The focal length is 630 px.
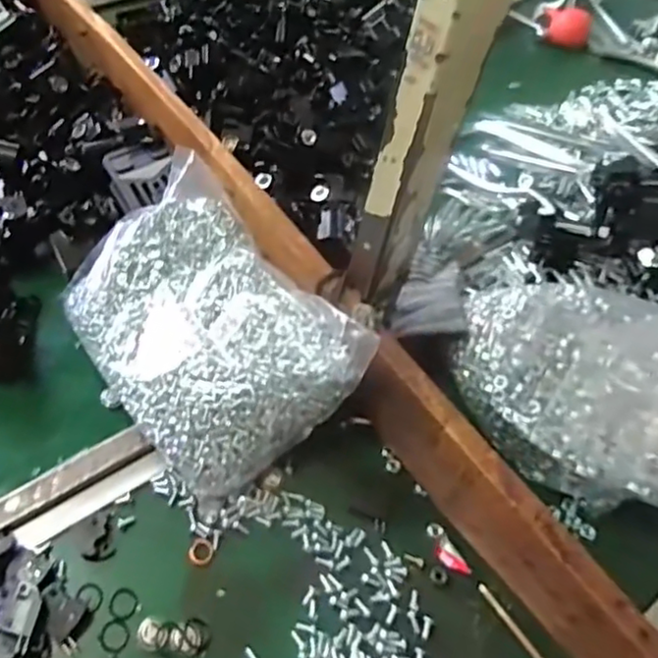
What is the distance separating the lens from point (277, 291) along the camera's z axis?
0.506m

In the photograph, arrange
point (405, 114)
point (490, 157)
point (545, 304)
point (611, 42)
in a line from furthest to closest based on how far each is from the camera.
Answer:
1. point (611, 42)
2. point (490, 157)
3. point (545, 304)
4. point (405, 114)

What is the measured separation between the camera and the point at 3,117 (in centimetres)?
58.9

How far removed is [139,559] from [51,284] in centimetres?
25.5

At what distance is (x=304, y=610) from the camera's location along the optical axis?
43.5cm

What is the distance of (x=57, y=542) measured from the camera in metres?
0.428

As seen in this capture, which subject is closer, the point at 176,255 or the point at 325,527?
the point at 325,527

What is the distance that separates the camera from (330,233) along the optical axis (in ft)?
1.810

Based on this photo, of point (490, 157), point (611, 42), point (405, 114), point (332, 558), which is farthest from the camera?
point (611, 42)

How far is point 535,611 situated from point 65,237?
0.460 meters

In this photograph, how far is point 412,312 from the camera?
0.541 meters

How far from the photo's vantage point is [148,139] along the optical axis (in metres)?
0.582

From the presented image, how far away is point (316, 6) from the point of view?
2.449 feet

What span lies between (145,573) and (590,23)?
0.873 metres

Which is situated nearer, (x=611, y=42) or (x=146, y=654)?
(x=146, y=654)

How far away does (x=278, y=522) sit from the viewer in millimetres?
465

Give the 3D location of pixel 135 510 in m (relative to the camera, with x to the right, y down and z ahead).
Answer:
(-0.139, 0.125, 0.452)

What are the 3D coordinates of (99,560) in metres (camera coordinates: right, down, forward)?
(-0.156, 0.152, 0.431)

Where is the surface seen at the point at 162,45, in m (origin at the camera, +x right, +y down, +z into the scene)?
(-0.204, -0.350, 0.707)

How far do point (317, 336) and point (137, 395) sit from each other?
140 millimetres

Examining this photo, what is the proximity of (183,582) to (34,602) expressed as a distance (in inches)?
3.68

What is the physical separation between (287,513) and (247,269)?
190 millimetres

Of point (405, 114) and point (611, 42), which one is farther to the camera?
point (611, 42)
